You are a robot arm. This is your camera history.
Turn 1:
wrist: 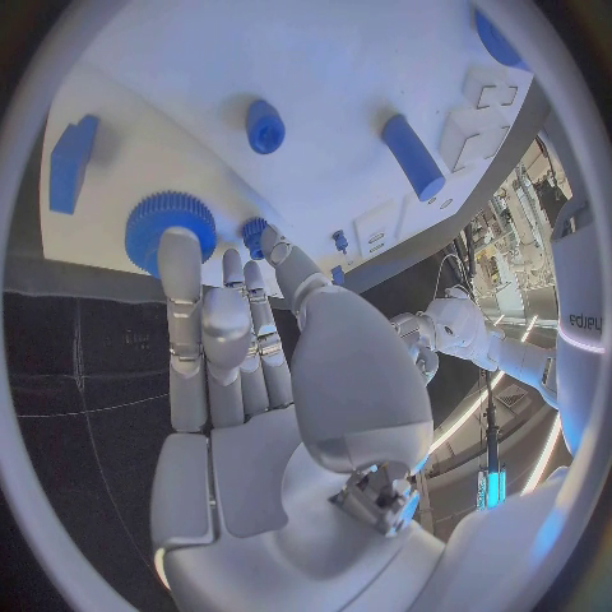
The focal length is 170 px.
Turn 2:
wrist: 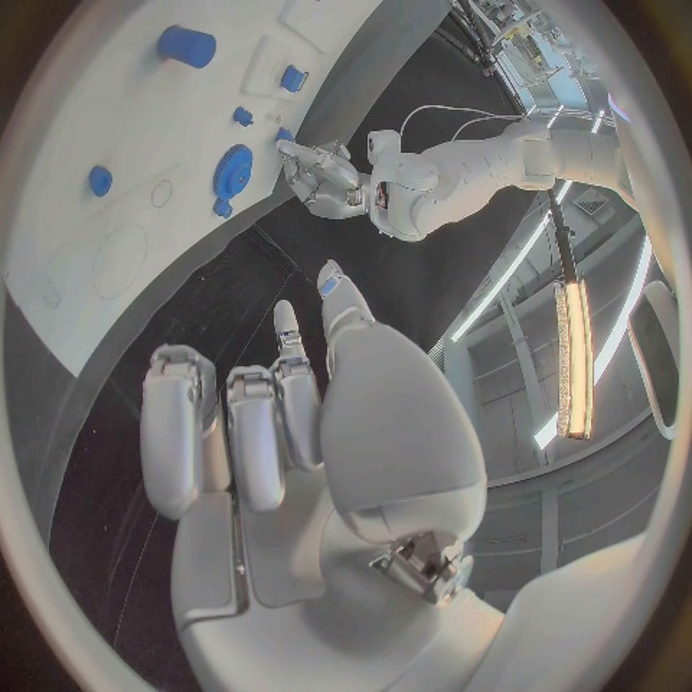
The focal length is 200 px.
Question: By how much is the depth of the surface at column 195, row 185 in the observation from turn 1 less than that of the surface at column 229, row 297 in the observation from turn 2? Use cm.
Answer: 61.4 centimeters

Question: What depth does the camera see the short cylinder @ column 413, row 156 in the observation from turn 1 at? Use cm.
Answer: 5.9 centimeters

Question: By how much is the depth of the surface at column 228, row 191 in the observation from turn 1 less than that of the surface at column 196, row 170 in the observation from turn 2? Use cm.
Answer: 4.8 centimeters

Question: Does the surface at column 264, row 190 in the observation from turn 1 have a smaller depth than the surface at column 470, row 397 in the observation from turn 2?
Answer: yes

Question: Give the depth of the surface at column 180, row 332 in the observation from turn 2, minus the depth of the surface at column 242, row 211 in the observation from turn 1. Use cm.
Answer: 44.8 centimeters

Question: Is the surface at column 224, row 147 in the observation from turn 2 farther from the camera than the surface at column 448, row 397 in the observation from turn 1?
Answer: no

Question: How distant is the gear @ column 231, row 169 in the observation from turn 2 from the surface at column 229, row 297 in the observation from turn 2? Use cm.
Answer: 60.3 centimeters

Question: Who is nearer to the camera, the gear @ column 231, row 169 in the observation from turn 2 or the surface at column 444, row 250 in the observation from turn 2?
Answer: the gear @ column 231, row 169 in the observation from turn 2

